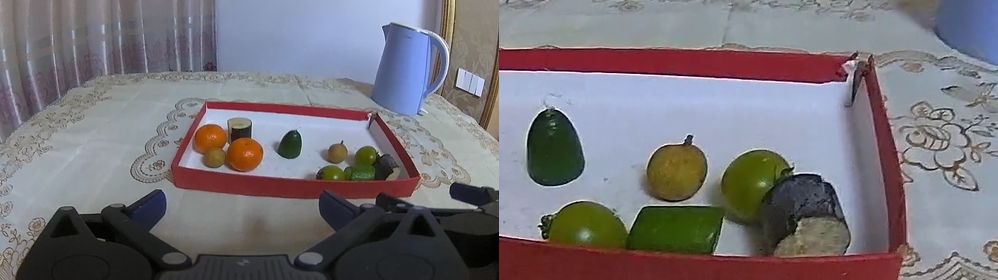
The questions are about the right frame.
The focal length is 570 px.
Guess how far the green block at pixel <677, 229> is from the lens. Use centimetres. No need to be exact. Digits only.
22
